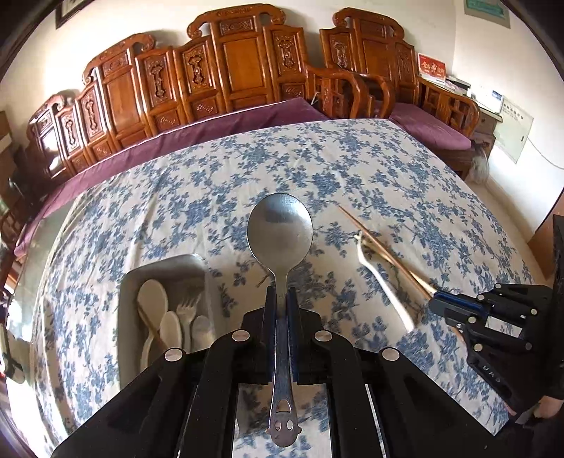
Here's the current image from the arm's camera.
1. The metal spoon at [280, 229] from the grey utensil box at [127, 282], distance?
I'd say 8.3 inches.
2. Which lies at a shorter distance from the camera: the fork at [187, 310] or the metal spoon at [280, 229]?
The metal spoon, I think.
3. For this image, determine the depth of the grey utensil box at [127, 282].
Roughly 8.5 inches.
4. Verify: the point at [342, 141] has smaller depth from the camera than the point at [235, 222].
no
5. Could you estimate how far the point at [249, 197] is from the camera?
Estimated at 14.3 inches.
6. Estimate how far the point at [267, 377] lies from the fork at [187, 310] in the physical scene.
roughly 8.3 inches
7. If I'm looking through this camera, how far away is the point at [368, 128]?
Around 20.7 inches.
8. Distance to the point at [228, 164] exceeds distance to the point at [267, 377] by how much?
Looks like 14.6 inches.
